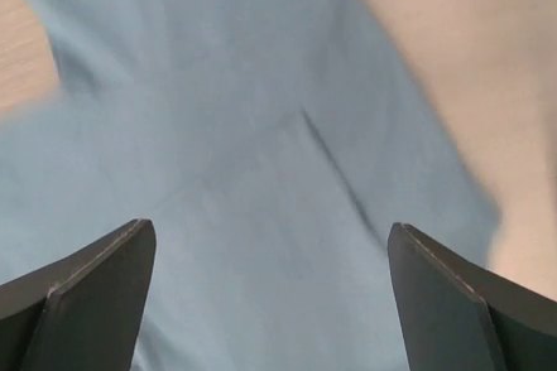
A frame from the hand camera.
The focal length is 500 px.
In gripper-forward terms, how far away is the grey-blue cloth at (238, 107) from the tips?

16.9 centimeters in the pointing direction.

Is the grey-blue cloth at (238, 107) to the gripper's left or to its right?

The grey-blue cloth at (238, 107)? left.

